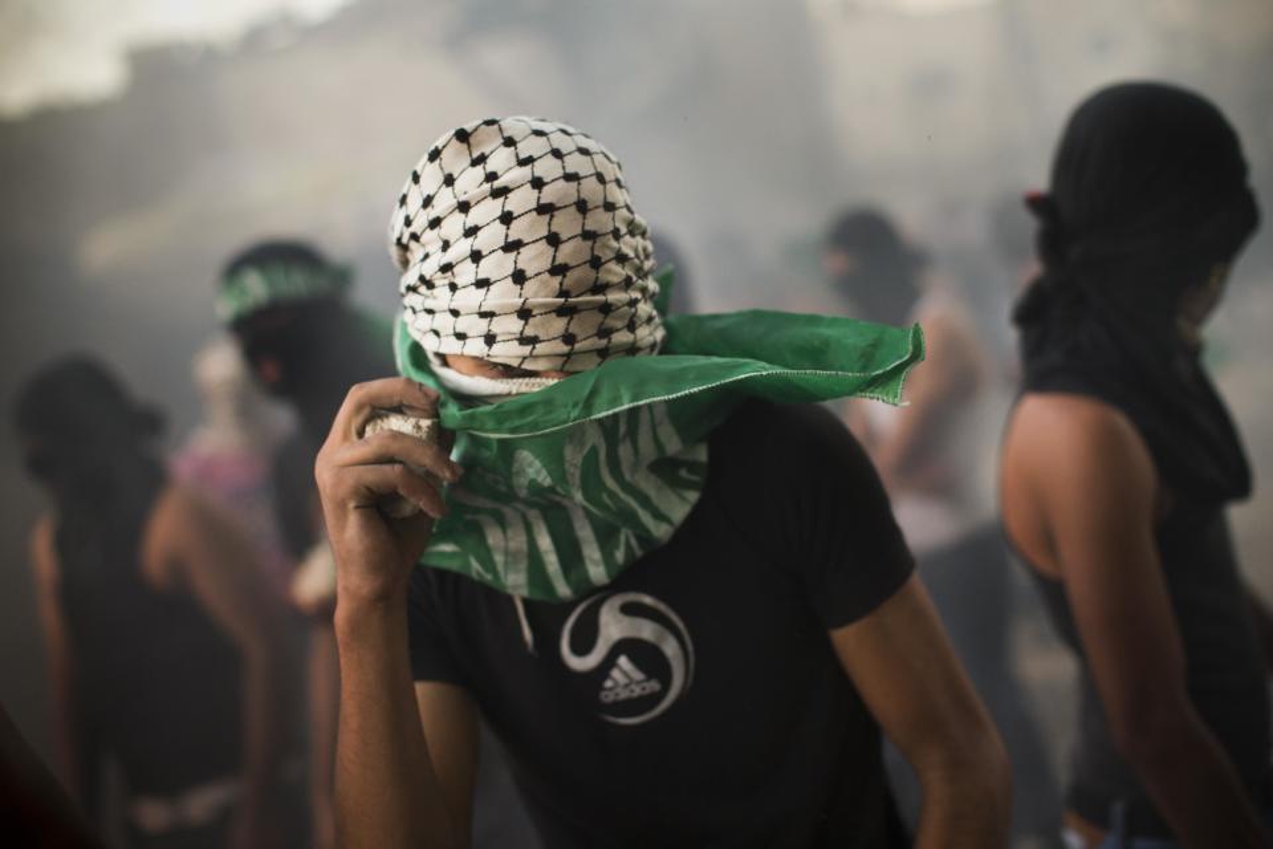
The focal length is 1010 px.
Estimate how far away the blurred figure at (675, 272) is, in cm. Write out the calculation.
Opposite edges: (661, 232), (681, 313)
Physical size ~ 23.0 cm
Size in pixels = sqrt((681 - 661)**2 + (313 - 232)**2) = 83 px
Depth = focal length * physical size / size in pixels = 1010 * 23.0 / 83 = 279.9 cm
